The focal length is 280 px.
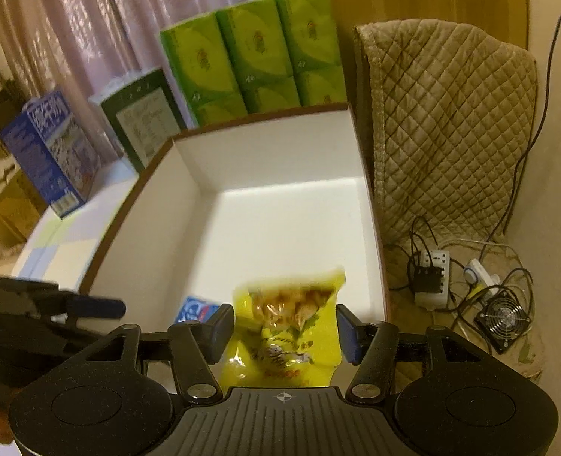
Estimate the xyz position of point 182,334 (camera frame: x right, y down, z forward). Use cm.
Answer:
(-3.3, 3.6, 8.7)

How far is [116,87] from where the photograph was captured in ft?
1.360

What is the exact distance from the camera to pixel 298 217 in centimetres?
36.4

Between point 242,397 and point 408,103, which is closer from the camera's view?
point 242,397

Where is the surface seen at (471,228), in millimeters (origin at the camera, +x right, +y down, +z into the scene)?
(508, -7, 624)

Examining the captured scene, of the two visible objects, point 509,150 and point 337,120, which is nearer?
point 337,120

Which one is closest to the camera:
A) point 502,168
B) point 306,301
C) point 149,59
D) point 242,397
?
point 242,397

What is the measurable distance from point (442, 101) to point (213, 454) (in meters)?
0.576

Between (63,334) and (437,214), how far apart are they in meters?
0.724

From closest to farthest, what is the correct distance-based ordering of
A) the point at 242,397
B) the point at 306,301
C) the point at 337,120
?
1. the point at 242,397
2. the point at 306,301
3. the point at 337,120

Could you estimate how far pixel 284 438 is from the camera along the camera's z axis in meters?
0.042

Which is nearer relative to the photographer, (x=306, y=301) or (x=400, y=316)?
(x=306, y=301)

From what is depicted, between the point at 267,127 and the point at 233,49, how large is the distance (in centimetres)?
13.4

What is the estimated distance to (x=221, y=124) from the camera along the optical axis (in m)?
0.349

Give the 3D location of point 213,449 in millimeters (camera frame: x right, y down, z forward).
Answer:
(-12, 39, 38)

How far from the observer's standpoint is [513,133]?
43.3 cm

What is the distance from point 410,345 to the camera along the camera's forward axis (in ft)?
0.267

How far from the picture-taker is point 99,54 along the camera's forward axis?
3.591ft

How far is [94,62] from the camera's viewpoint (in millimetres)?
1124

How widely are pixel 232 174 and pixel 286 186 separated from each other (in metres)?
0.081

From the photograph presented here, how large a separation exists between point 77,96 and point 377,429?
77.39 inches

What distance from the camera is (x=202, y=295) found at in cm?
31.4

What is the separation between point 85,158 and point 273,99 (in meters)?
0.553
